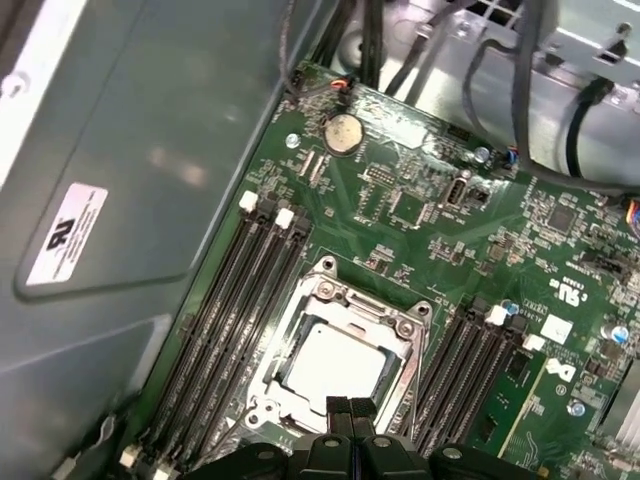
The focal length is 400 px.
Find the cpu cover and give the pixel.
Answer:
(369,303)

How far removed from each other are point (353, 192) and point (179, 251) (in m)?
0.094

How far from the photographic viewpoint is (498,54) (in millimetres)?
224

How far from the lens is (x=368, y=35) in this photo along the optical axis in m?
0.222

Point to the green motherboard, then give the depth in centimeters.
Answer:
[420, 200], 21.1 centimeters

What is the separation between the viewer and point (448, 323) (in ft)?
0.686

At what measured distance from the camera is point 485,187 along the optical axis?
0.684 ft

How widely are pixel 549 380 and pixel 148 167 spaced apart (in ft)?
0.707

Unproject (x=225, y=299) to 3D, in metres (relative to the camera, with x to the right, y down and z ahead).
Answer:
(-0.051, 0.029, 0.213)

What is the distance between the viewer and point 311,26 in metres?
0.213

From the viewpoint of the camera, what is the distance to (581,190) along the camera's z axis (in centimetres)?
20.5

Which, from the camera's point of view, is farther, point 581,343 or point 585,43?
point 581,343

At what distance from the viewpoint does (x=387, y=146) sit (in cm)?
21.3

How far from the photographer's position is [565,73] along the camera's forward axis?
22.0cm

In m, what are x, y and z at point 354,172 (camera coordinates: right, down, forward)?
(0.019, -0.039, 0.214)

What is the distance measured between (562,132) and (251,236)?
183 mm

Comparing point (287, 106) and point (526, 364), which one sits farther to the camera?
point (287, 106)

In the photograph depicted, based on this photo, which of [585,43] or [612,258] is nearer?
[585,43]

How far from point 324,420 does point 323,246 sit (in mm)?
91
